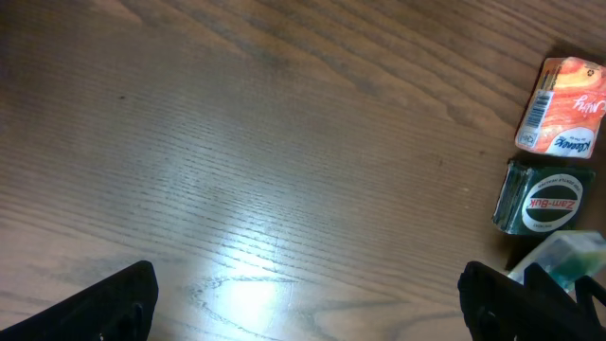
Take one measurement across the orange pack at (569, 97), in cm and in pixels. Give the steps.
Actual size ≈ 7.2 cm
Edge pixels: (550, 154), (582, 60)
Size in pixels = √((582 − 550)² + (154 − 60)²) = 99 px
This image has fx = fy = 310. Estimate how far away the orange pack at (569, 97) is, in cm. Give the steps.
Distance from the camera = focal length × actual size / size in pixels = 310 × 7.2 / 99 = 22.5 cm
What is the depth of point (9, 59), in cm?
21.6
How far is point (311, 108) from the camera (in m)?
0.24
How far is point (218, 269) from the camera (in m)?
0.28
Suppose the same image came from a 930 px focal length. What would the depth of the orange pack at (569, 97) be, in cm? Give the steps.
Distance from the camera = focal length × actual size / size in pixels = 930 × 7.2 / 99 = 67.6 cm
